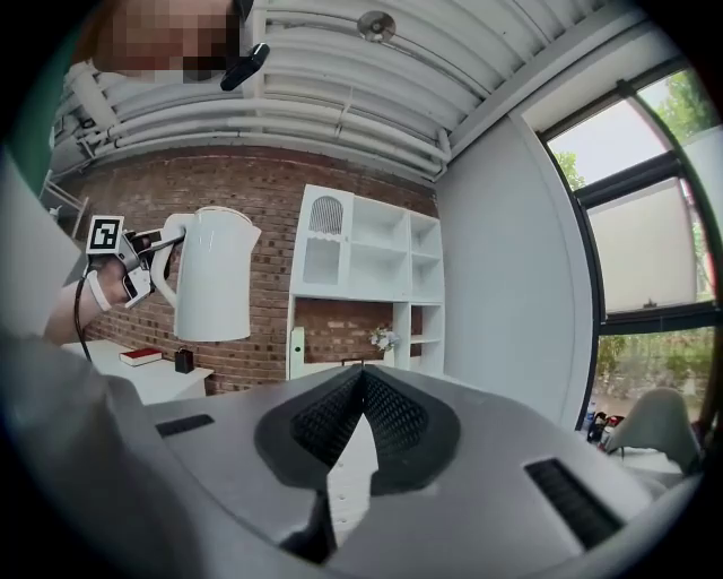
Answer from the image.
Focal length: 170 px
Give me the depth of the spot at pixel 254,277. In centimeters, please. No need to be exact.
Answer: Roughly 104 cm from the viewpoint.
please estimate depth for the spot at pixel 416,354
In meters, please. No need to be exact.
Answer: Roughly 1.33 m.
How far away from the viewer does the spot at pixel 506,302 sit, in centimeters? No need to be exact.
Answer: It's 95 cm away.
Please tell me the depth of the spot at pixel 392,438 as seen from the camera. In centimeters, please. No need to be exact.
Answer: Looks like 7 cm.
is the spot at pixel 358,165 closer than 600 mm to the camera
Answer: no
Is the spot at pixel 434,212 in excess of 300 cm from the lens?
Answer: no
